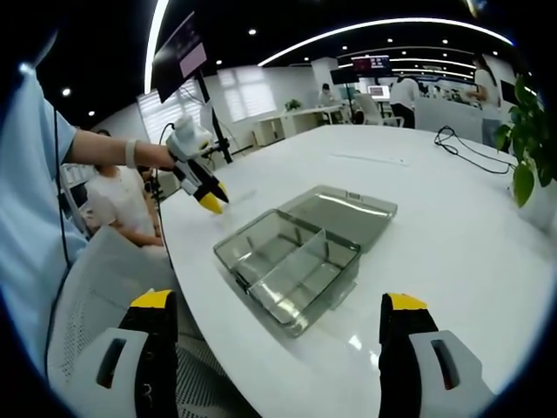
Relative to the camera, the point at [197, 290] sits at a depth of 24 centimeters.
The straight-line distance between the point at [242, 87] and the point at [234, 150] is 189 centimeters.
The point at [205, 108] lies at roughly 82 centimeters from the camera.
